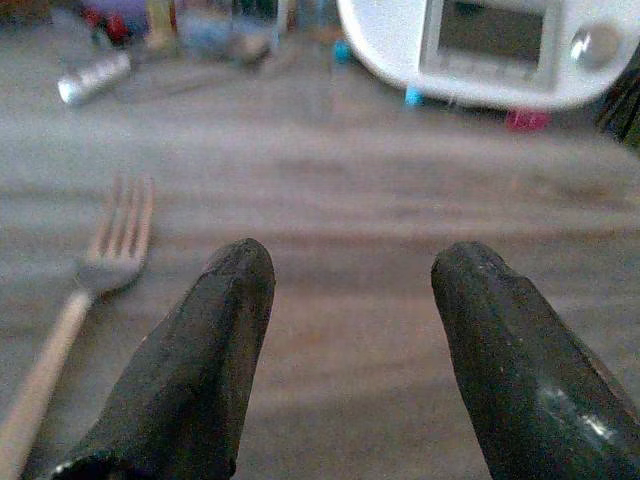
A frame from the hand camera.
Guess how far the fork at (101, 260) is from the lens.
~16.1 cm
Guess how far the spot at pixel (518, 418) is from the lens.
~6.2 cm
Guess how far the spot at pixel (118, 296) is from the lens.
~15.0 cm
Guess how far the spot at pixel (63, 118) is from the lens.
~25.7 cm
Guess how far the spot at pixel (76, 333) is from the lens.
~13.5 cm
Guess how far the spot at pixel (294, 126) is from the lens.
~29.3 cm
Which one is more in the foreground, the spot at pixel (508, 433) or the spot at pixel (128, 20)?
the spot at pixel (508, 433)
Between the spot at pixel (76, 333) and the spot at pixel (118, 296), how far is it?
~1.9 cm
